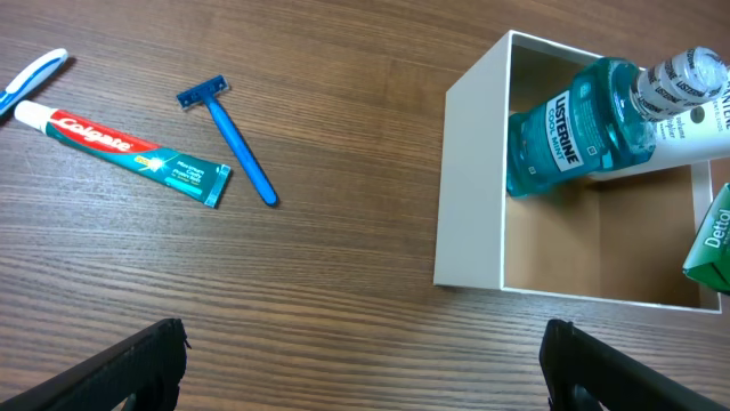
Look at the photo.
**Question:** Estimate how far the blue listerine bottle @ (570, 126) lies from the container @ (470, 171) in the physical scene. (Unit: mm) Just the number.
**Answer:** 75

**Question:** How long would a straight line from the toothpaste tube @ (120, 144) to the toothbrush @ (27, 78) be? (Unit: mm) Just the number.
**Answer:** 81

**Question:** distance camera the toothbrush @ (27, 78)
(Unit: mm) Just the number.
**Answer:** 267

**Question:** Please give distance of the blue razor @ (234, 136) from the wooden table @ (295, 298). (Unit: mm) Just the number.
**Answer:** 137

